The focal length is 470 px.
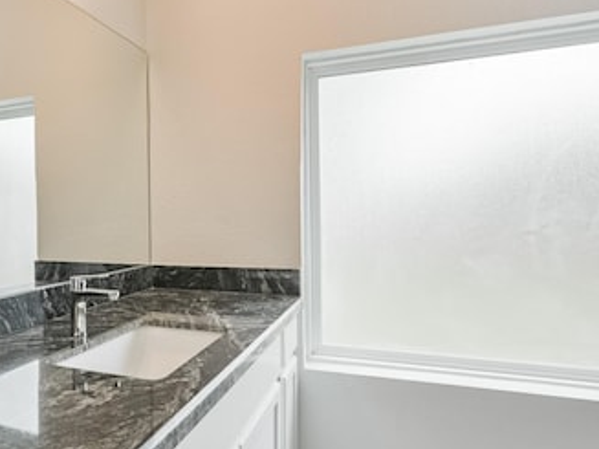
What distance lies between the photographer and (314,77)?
200cm

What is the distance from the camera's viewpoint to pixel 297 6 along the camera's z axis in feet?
6.07

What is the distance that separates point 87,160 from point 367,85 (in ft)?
3.79

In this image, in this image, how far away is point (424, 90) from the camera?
6.40ft

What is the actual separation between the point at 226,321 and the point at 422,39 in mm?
1228

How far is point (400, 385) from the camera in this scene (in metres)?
1.84

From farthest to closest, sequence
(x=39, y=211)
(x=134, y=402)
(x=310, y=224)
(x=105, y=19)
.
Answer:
(x=310, y=224) → (x=105, y=19) → (x=39, y=211) → (x=134, y=402)

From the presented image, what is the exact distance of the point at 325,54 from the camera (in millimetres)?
1881

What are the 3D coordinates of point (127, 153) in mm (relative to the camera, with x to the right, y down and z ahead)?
(-734, -304, 1859)

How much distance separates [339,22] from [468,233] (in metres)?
0.92

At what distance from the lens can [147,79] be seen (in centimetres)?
197

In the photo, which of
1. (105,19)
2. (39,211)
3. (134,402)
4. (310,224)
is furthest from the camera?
(310,224)

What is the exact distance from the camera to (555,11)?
1.73m

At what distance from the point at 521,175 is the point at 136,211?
57.9 inches

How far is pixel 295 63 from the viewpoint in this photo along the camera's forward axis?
186cm

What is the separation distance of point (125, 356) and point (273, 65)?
4.06ft

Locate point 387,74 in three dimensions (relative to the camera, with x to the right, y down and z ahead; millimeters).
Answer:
(320, -601, 1966)

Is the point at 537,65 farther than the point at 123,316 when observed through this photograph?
Yes

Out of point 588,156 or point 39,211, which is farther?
point 588,156

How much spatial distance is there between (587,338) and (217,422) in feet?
4.72

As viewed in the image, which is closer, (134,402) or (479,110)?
(134,402)

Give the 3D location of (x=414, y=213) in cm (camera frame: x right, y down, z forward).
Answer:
(41, -5, 196)

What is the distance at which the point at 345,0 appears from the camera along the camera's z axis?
182cm
